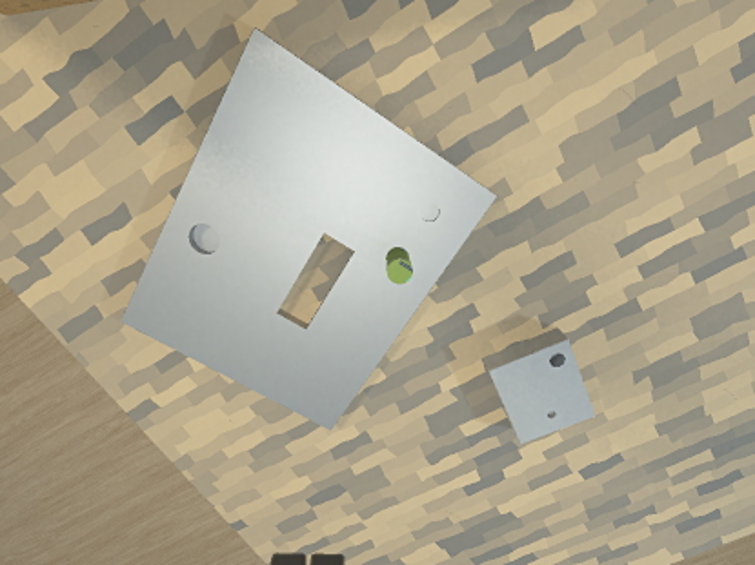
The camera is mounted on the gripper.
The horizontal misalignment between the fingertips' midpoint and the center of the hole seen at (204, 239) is 4 in.
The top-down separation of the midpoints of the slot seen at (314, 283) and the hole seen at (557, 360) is 7 in.
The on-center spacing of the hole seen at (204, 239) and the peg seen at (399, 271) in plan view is 5 in.
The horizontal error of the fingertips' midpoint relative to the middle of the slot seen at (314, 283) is 1 in.
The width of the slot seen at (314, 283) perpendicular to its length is 1 in.
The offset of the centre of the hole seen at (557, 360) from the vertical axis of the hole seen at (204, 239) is 9 in.
